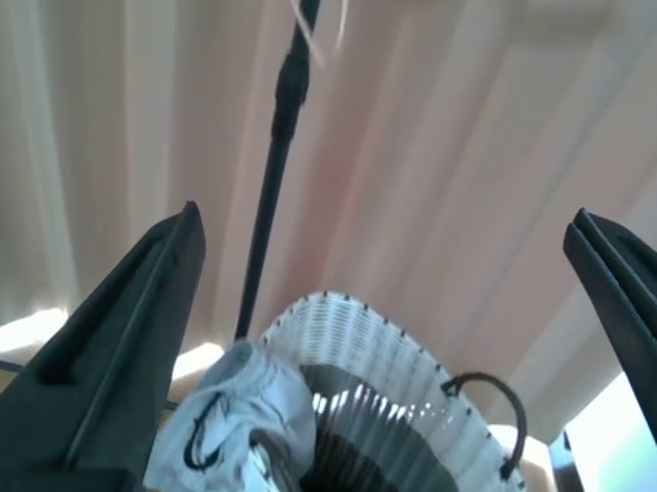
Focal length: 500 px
> Estimate depth: the spot at pixel (x=56, y=0).
Roughly 70.5 centimeters
> I want to know how far the spot at pixel (x=397, y=474) is from the camera.
Roughly 82.2 centimeters
> If I drew a straight line from the spot at pixel (x=536, y=454) to the spot at pixel (x=633, y=460), how long would it be?
Roughly 23.7 centimeters
> In terms of distance to the camera, which is greater: the spot at pixel (x=133, y=2) or the spot at pixel (x=536, y=454)?
The spot at pixel (x=536, y=454)
> Along the viewing direction, how far away is the spot at pixel (x=196, y=485)?
Roughly 57.7 centimeters
> Report the depth value at the spot at pixel (x=633, y=460).
Roughly 97.1 centimeters
> please estimate depth for the spot at pixel (x=40, y=286)
Roughly 107.7 centimeters
> What is the direct line distance between the spot at pixel (x=56, y=0) and the spot at pixel (x=133, y=2)?
Roughly 10.2 centimeters
